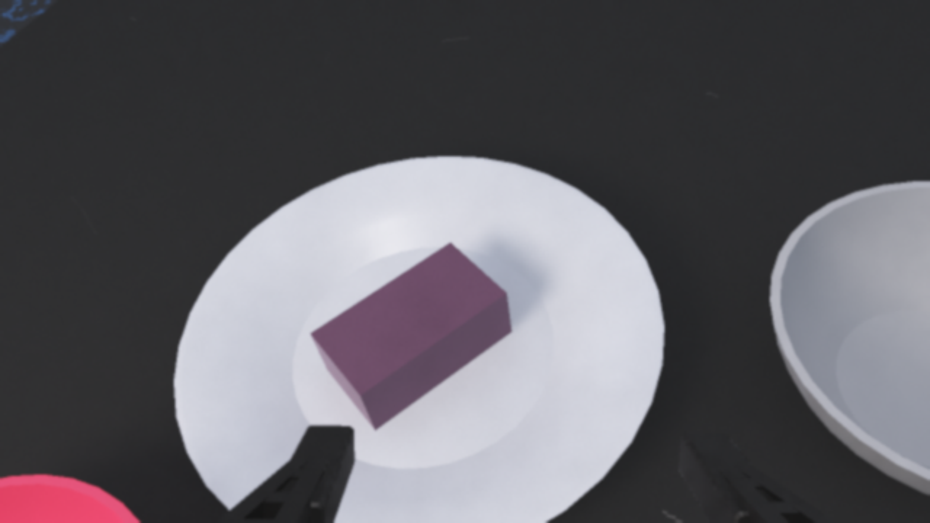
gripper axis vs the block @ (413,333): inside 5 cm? Yes.
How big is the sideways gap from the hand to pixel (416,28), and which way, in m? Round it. 0.04 m to the left.
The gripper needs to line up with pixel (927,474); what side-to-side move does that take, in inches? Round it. 5 in to the right.
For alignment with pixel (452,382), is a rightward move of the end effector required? No.
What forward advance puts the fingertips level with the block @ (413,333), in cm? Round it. Around 13 cm.
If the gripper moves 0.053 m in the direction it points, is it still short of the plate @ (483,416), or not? Yes.
